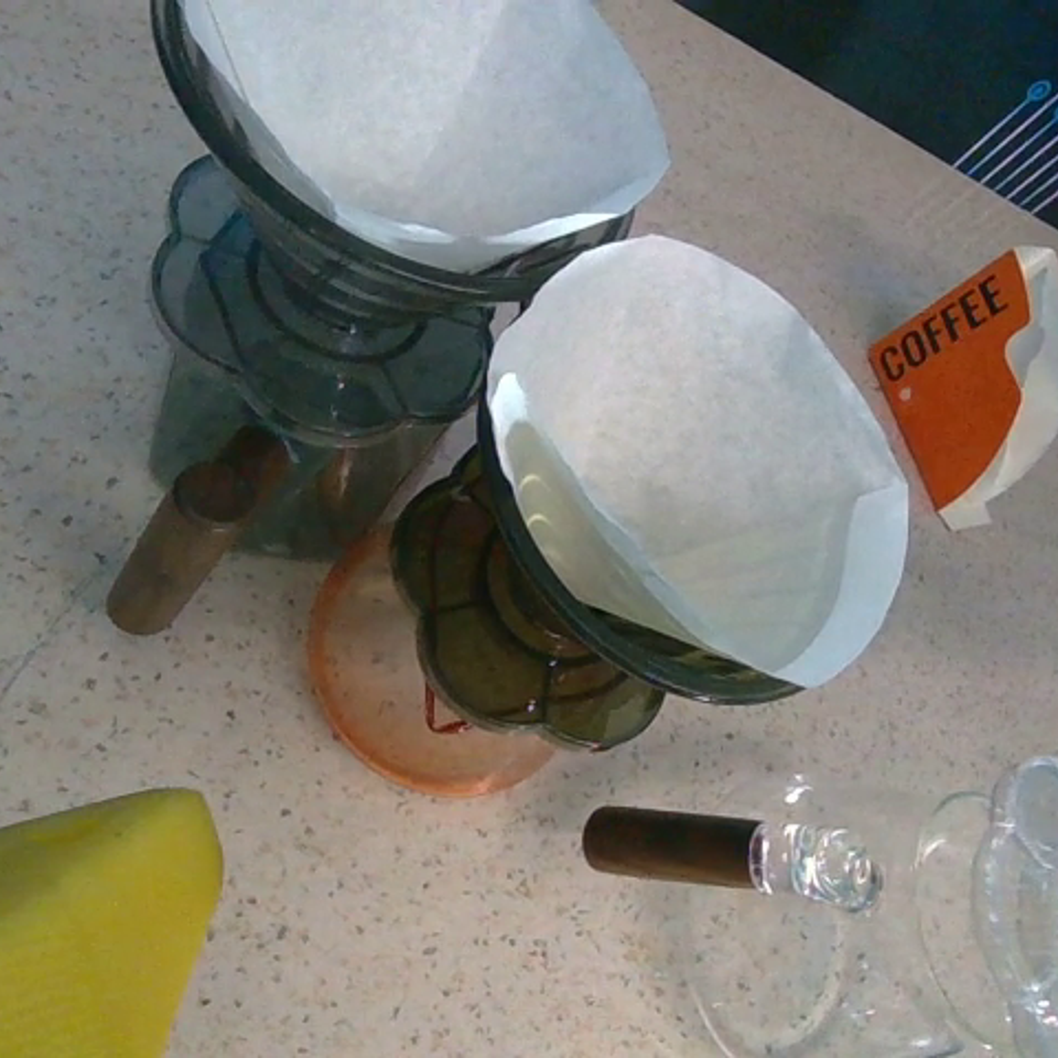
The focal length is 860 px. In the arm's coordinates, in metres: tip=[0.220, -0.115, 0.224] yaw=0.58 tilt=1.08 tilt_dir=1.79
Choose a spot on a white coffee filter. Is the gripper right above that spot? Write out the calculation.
White coffee filter: at (695, 441)
Spot straight below the gripper: (241, 925)
Gap right in the picture ≈ 0.063 m
Gap up in the picture ≈ 0.115 m
Picture right, in the arm's axes = (cos(yaw), sin(yaw)) = (cos(0.58), sin(0.58)) = (0.836, 0.548)
Picture up, in the arm's axes = (-sin(yaw), cos(yaw)) = (-0.548, 0.836)
Move = gap right * picture right + gap up * picture up = 0.063 * (0.836, 0.548) + 0.115 * (-0.548, 0.836) = (-0.010, 0.131) m
New position = tip + move = (0.220, -0.115) + (-0.010, 0.131) = (0.210, 0.016) m
Length of the move = sqrt((-0.010)^2 + 0.131^2) = 0.131 m
Lined up (within 0.02 m)? 0.131 >= 0.02, so no
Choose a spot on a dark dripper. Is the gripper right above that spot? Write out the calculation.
Dark dripper: at (543, 662)
Spot straight below the gripper: (241, 925)
Gap right in the picture ≈ 0.048 m
Gap up in the picture ≈ 0.066 m
Picture right, in the arm's axes = (cos(yaw), sin(yaw)) = (cos(0.58), sin(0.58)) = (0.836, 0.548)
Picture up, in the arm's axes = (-sin(yaw), cos(yaw)) = (-0.548, 0.836)
Move = gap right * picture right + gap up * picture up = 0.048 * (0.836, 0.548) + 0.066 * (-0.548, 0.836) = (0.004, 0.081) m
New position = tip + move = (0.220, -0.115) + (0.004, 0.081) = (0.224, -0.034) m
Length of the move = sqrt(0.004^2 + 0.081^2) = 0.081 m
Lined up (within 0.02 m)? 0.081 >= 0.02, so no
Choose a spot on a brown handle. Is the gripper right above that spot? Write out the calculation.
Brown handle: at (668, 845)
Spot straight below the gripper: (241, 925)
Gap right in the picture ≈ 0.109 m
Gap up in the picture ≈ 0.026 m
Picture right, in the arm's axes = (cos(yaw), sin(yaw)) = (cos(0.58), sin(0.58)) = (0.836, 0.548)
Picture up, in the arm's axes = (-sin(yaw), cos(yaw)) = (-0.548, 0.836)
Move = gap right * picture right + gap up * picture up = 0.109 * (0.836, 0.548) + 0.026 * (-0.548, 0.836) = (0.077, 0.081) m
New position = tip + move = (0.220, -0.115) + (0.077, 0.081) = (0.297, -0.034) m
Length of the move = sqrt(0.077^2 + 0.081^2) = 0.112 m
Lined up (within 0.02 m)? 0.112 >= 0.02, so no
